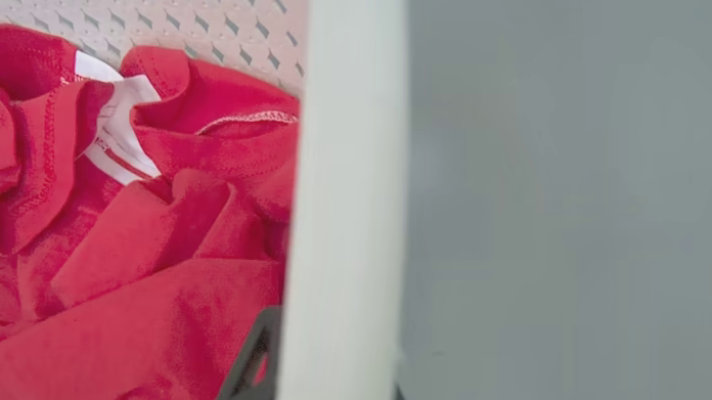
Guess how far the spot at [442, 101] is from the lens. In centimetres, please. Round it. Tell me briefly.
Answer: 23 centimeters or so.
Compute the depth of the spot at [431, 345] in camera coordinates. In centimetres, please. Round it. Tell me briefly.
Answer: About 20 centimeters.
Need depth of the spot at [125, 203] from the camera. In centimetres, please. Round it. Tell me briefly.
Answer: Depth: 17 centimeters.
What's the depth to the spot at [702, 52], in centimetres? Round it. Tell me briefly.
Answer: I'd say 21 centimeters.
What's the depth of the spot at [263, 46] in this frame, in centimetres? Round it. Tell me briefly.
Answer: The depth is 20 centimeters.
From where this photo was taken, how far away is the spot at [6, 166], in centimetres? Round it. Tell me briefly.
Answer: 20 centimeters from the camera.
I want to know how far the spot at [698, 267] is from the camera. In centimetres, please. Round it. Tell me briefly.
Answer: Its depth is about 19 centimeters.
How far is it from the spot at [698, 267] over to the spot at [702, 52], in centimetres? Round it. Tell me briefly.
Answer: Just about 8 centimeters.
